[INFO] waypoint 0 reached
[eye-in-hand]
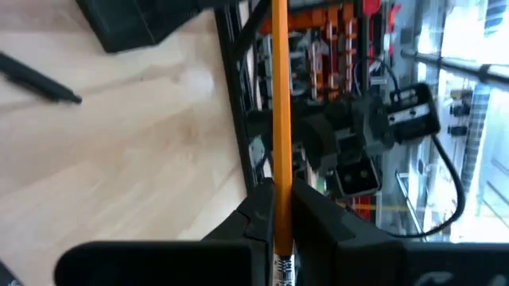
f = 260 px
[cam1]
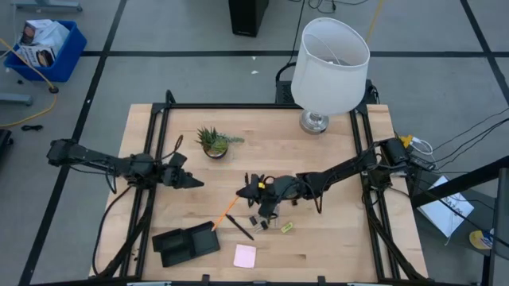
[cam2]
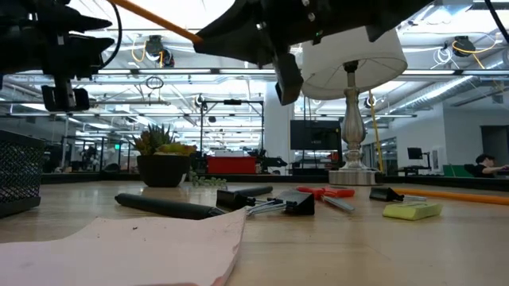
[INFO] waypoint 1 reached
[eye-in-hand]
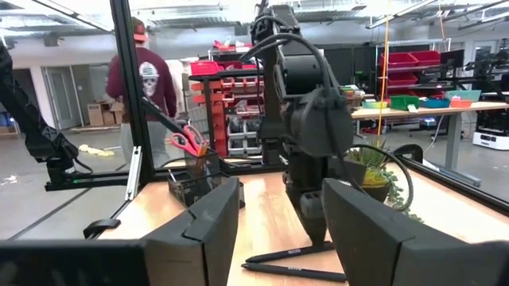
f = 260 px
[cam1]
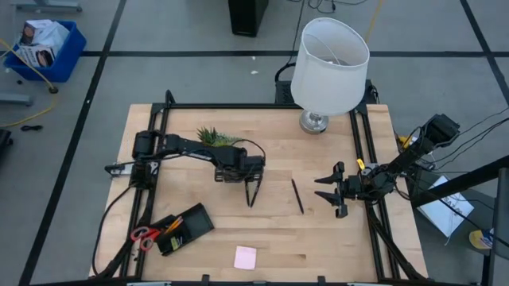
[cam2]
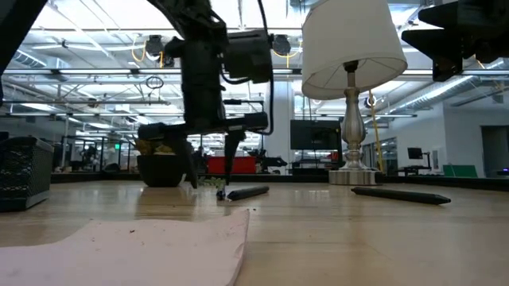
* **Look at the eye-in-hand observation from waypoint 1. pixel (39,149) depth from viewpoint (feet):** 2.2
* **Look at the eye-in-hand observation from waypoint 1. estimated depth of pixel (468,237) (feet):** 1.3
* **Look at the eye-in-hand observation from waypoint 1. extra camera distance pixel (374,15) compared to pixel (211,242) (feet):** 16.1
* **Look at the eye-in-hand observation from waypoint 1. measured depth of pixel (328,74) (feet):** 1.1
